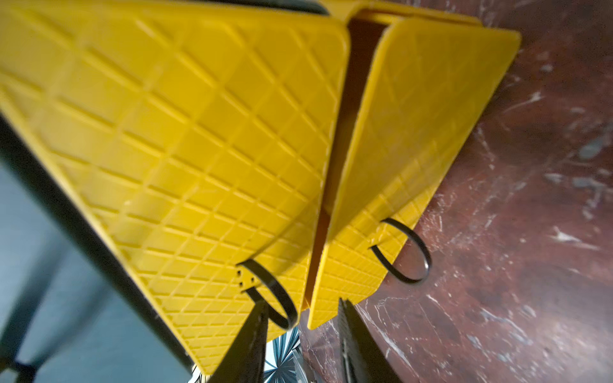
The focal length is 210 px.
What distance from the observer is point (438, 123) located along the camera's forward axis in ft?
0.274

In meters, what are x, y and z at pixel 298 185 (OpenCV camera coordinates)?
(-0.001, -0.001, 0.079)

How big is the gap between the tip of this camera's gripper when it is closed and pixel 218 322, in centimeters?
4.7

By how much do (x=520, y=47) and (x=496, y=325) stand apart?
124 millimetres

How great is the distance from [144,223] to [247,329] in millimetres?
47

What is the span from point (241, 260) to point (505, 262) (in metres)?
0.124

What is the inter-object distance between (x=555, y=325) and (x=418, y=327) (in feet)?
0.283

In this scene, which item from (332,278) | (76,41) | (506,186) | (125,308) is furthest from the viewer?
(332,278)

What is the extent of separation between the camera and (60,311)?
66 mm

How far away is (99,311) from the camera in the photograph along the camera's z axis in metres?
0.072

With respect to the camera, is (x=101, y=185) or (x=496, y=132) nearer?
(x=101, y=185)

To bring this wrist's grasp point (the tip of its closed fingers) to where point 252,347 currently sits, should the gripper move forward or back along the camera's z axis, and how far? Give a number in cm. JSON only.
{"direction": "back", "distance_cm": 2.6}

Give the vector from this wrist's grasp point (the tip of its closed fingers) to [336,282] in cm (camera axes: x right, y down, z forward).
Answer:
(2.1, 0.3, 3.7)

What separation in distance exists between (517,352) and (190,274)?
0.159 metres

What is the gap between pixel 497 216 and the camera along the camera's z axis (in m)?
0.103

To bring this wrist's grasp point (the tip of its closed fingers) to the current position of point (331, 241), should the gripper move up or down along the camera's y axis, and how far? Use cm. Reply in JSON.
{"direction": "up", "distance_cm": 2.8}

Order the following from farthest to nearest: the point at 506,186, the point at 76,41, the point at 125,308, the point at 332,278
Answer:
the point at 332,278 > the point at 506,186 > the point at 125,308 > the point at 76,41

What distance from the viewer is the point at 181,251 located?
0.073 meters

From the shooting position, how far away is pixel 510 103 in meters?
0.090

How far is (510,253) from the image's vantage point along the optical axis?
3.97 inches

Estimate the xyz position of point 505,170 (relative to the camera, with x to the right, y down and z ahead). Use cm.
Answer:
(9.1, -0.7, 9.6)

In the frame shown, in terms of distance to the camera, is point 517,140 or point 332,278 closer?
point 517,140

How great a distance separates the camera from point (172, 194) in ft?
0.197

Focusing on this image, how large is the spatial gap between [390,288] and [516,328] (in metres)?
0.083

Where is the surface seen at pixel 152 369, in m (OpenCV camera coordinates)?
(-0.071, 0.081, 0.103)

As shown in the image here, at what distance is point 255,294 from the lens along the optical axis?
106mm

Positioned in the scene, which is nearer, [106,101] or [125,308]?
[106,101]
